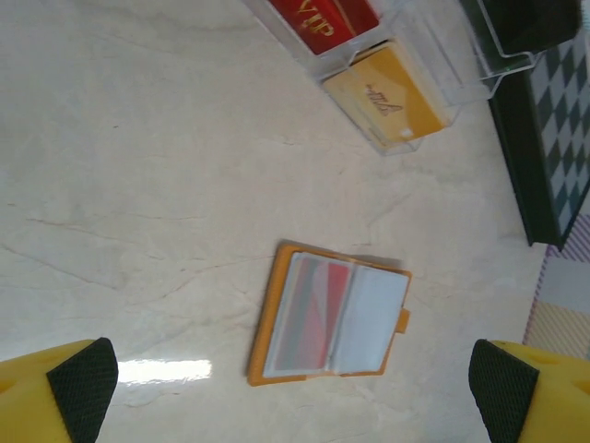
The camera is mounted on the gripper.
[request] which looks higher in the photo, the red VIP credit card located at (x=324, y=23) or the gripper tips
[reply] In the photo, the red VIP credit card located at (x=324, y=23) appears higher than the gripper tips.
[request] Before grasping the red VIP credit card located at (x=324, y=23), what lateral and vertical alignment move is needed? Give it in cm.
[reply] 2.2cm right and 8.6cm up should do it.
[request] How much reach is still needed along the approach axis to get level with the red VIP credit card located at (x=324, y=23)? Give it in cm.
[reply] Estimated 18.8cm.
